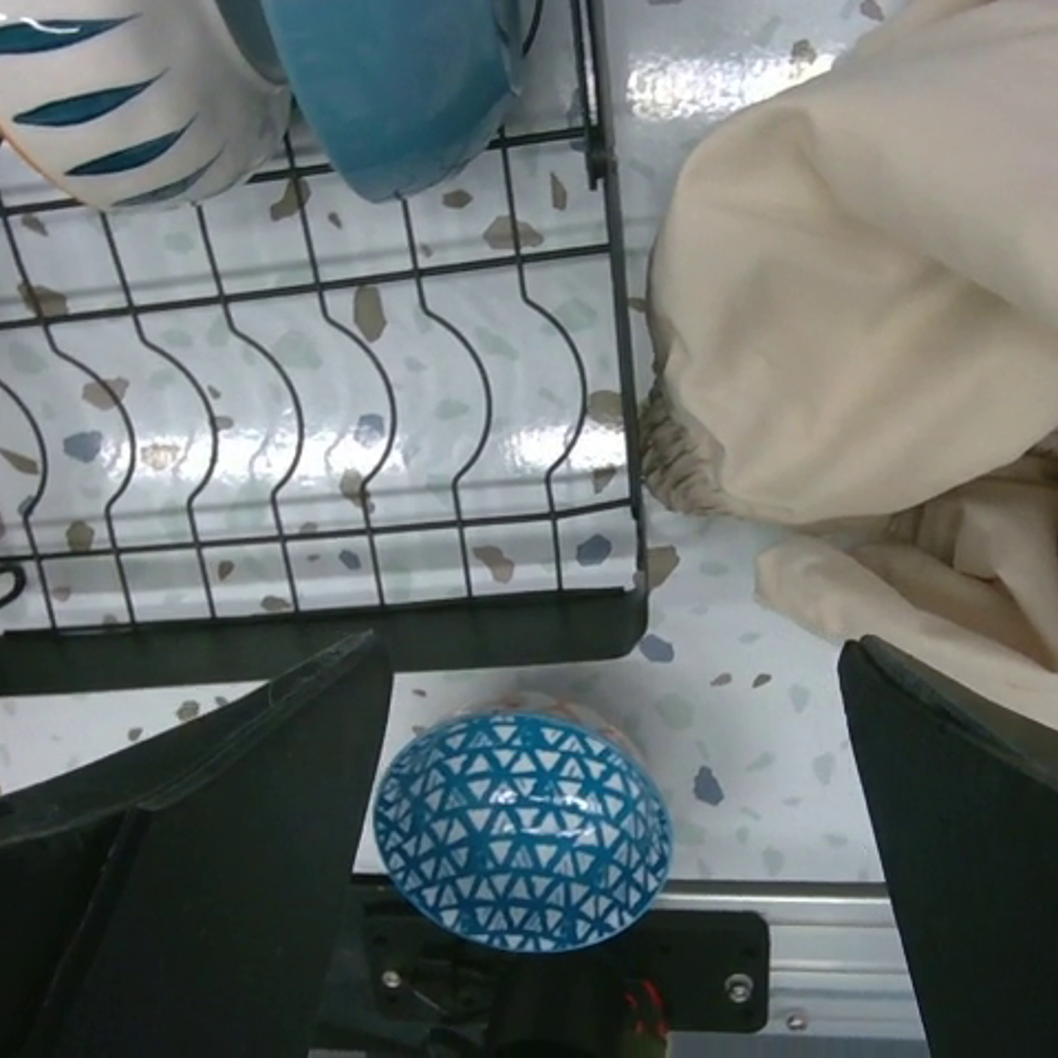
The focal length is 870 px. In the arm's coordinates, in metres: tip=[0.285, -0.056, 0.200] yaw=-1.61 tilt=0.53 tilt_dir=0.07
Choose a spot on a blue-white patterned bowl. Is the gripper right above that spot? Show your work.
Blue-white patterned bowl: pixel (133, 100)
Spot straight below the gripper: (647, 433)
Error right in the image ≈ -0.122 m
Error up in the image ≈ 0.097 m
Image right, in the arm's axes = (cos(yaw), sin(yaw)) = (cos(-1.61), sin(-1.61)) = (-0.039, -0.999)
Image up, in the arm's axes = (-sin(yaw), cos(yaw)) = (0.999, -0.039)
Move = error right * image right + error up * image up = -0.122 * (-0.039, -0.999) + 0.097 * (0.999, -0.039) = (0.102, 0.118) m
Goal = tip + move = (0.285, -0.056) + (0.102, 0.118) = (0.387, 0.062) m
Length of the move = sqrt(0.102^2 + 0.118^2) = 0.156 m
Lined up (within 0.02 m)? 0.156 >= 0.02, so no
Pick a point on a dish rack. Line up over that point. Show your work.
Dish rack: pixel (241, 430)
Spot straight below the gripper: (647, 433)
Error right in the image ≈ -0.163 m
Error up in the image ≈ -0.008 m
Image right, in the arm's axes = (cos(yaw), sin(yaw)) = (cos(-1.61), sin(-1.61)) = (-0.039, -0.999)
Image up, in the arm's axes = (-sin(yaw), cos(yaw)) = (0.999, -0.039)
Move = error right * image right + error up * image up = -0.163 * (-0.039, -0.999) + (-0.008) * (0.999, -0.039) = (-0.002, 0.163) m
Goal = tip + move = (0.285, -0.056) + (-0.002, 0.163) = (0.283, 0.107) m
Length of the move = sqrt((-0.002)^2 + 0.163^2) = 0.163 m
Lined up before moving (within 0.02 m)? 0.163 >= 0.02, so no
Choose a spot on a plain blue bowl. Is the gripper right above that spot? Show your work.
Plain blue bowl: pixel (404, 82)
Spot straight below the gripper: (647, 433)
Error right in the image ≈ -0.056 m
Error up in the image ≈ 0.100 m
Image right, in the arm's axes = (cos(yaw), sin(yaw)) = (cos(-1.61), sin(-1.61)) = (-0.039, -0.999)
Image up, in the arm's axes = (-sin(yaw), cos(yaw)) = (0.999, -0.039)
Move = error right * image right + error up * image up = -0.056 * (-0.039, -0.999) + 0.100 * (0.999, -0.039) = (0.102, 0.052) m
Goal = tip + move = (0.285, -0.056) + (0.102, 0.052) = (0.387, -0.004) m
Length of the move = sqrt(0.102^2 + 0.052^2) = 0.114 m
Lined up (within 0.02 m)? 0.114 >= 0.02, so no
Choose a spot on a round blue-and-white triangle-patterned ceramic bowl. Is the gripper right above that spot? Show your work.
Round blue-and-white triangle-patterned ceramic bowl: pixel (525, 836)
Spot straight below the gripper: (647, 433)
Error right in the image ≈ -0.054 m
Error up in the image ≈ -0.189 m
Image right, in the arm's axes = (cos(yaw), sin(yaw)) = (cos(-1.61), sin(-1.61)) = (-0.039, -0.999)
Image up, in the arm's axes = (-sin(yaw), cos(yaw)) = (0.999, -0.039)
Move = error right * image right + error up * image up = -0.054 * (-0.039, -0.999) + (-0.189) * (0.999, -0.039) = (-0.187, 0.061) m
Goal = tip + move = (0.285, -0.056) + (-0.187, 0.061) = (0.098, 0.005) m
Length of the move = sqrt((-0.187)^2 + 0.061^2) = 0.197 m
Lined up (within 0.02 m)? 0.197 >= 0.02, so no
